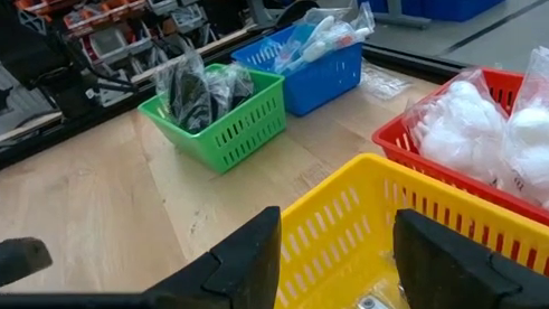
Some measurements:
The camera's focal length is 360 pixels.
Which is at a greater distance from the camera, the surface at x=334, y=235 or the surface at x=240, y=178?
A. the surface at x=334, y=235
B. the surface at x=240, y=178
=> B
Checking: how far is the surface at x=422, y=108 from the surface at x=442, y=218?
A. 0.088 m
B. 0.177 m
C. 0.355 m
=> A
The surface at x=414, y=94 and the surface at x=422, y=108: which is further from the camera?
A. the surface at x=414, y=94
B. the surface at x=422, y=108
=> A
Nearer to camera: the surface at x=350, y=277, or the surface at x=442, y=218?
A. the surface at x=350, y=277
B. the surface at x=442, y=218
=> B
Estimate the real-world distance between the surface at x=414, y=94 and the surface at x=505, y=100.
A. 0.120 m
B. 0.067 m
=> A
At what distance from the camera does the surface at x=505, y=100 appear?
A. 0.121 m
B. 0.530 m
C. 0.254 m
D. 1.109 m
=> C
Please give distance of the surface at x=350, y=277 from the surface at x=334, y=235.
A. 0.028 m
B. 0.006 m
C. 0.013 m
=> A
